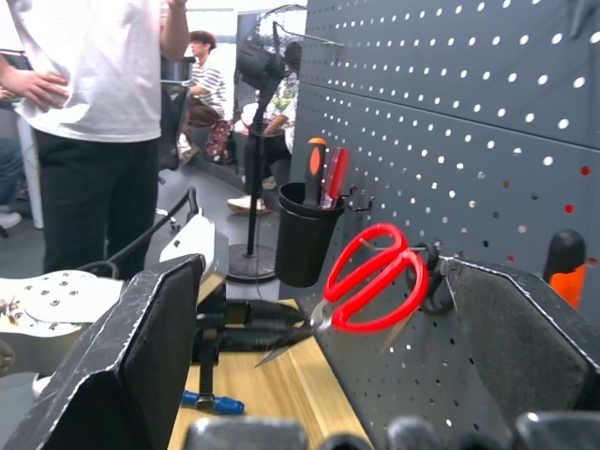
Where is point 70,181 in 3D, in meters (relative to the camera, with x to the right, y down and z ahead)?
(-0.633, -0.123, 1.035)

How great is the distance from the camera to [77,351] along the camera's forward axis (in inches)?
2.49

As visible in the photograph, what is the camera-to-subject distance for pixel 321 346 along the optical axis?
0.592 m

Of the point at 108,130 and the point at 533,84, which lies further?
the point at 108,130

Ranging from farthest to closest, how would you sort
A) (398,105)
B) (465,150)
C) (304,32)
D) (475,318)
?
(304,32) → (398,105) → (465,150) → (475,318)

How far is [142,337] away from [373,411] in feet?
1.505

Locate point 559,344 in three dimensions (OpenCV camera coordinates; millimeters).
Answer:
(47, 21, 65)

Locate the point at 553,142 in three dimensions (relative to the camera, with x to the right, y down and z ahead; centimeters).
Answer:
(16.5, -5.3, 23.4)

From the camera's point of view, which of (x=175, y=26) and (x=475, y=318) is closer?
(x=475, y=318)

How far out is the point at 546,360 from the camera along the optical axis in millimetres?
68

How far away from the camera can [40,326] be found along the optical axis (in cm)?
24.3

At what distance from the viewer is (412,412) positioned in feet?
1.232

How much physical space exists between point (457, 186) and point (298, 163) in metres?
0.388

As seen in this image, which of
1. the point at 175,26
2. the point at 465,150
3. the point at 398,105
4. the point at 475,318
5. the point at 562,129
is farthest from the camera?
the point at 175,26

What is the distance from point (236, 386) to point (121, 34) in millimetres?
931

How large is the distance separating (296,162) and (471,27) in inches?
16.27

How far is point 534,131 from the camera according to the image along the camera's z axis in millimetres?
245

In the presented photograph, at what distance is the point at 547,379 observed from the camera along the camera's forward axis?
6.7 cm

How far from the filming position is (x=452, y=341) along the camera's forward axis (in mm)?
324

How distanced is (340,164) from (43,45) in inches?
36.40

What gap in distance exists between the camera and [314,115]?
1.958 ft

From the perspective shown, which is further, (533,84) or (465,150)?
(465,150)

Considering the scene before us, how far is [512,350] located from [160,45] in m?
1.181
